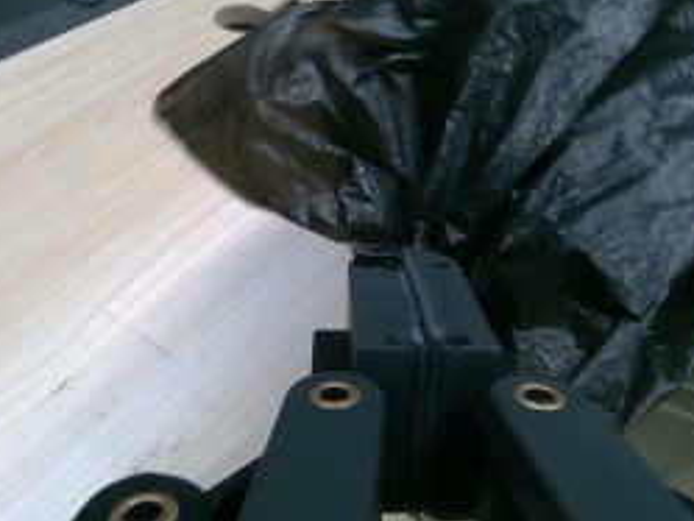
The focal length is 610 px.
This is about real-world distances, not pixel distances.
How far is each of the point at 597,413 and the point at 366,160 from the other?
74mm

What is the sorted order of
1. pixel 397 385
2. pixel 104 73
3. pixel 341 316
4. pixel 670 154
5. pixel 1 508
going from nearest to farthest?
pixel 397 385, pixel 670 154, pixel 1 508, pixel 341 316, pixel 104 73

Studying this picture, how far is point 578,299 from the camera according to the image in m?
0.113

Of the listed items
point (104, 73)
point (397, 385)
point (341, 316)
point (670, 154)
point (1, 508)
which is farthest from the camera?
point (104, 73)

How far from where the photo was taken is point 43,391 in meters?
0.291

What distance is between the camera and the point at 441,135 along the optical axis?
0.122 meters

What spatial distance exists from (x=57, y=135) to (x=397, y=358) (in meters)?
0.399

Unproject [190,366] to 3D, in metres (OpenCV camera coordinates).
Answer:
(-0.079, 0.054, 0.307)

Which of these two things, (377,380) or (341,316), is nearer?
(377,380)

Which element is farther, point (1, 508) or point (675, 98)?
point (1, 508)

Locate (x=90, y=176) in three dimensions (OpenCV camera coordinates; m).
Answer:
(-0.165, -0.054, 0.387)

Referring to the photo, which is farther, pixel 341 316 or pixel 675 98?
pixel 341 316

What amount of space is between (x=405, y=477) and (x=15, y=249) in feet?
1.080

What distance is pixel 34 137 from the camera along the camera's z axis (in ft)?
1.333

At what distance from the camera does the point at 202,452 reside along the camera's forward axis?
27.8 cm

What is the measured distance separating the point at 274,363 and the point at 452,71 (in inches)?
8.52

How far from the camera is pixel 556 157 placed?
121 mm

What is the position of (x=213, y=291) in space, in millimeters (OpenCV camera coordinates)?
(-75, 17, 339)

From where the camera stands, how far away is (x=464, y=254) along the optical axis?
0.124 meters

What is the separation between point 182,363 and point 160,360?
11 mm

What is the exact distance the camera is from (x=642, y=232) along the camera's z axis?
4.39 inches

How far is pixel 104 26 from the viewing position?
503 mm
